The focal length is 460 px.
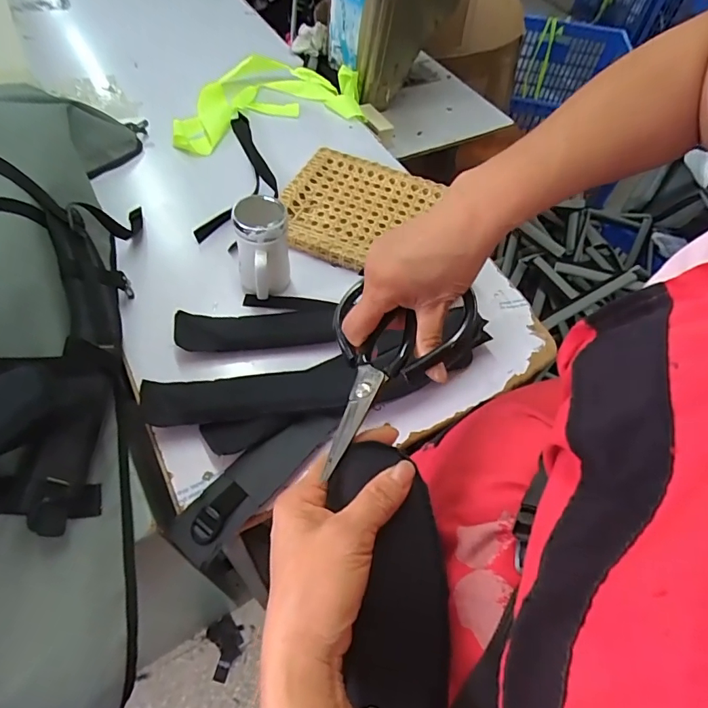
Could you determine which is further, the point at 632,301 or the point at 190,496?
the point at 190,496

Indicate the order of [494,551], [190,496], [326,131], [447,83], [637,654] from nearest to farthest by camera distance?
[637,654], [494,551], [190,496], [326,131], [447,83]

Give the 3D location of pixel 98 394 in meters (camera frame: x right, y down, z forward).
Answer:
(-0.302, 0.048, 0.550)

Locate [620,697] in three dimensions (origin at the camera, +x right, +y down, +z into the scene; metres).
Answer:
(0.083, 0.106, 0.144)

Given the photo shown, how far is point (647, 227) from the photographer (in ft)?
4.26

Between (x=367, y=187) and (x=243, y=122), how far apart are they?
31.3 cm

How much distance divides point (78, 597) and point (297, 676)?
0.35m

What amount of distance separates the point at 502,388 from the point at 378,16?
0.77m

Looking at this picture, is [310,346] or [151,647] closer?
[310,346]

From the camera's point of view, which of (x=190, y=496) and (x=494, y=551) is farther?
(x=190, y=496)

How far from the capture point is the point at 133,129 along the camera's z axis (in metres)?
0.88

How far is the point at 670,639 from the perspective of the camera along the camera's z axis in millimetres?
138

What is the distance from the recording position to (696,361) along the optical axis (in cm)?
18.7

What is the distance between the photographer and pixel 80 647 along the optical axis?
1.442ft

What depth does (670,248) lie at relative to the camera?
1.28 metres

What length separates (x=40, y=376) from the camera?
45.5 cm

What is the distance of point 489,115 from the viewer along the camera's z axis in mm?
1140

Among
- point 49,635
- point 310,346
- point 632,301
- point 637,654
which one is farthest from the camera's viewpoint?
point 310,346

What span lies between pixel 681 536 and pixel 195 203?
0.85 m

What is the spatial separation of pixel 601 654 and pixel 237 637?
1.15 metres

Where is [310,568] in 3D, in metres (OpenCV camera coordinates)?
(-0.022, 0.111, 0.239)

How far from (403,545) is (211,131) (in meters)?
0.89

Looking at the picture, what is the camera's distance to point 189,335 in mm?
631
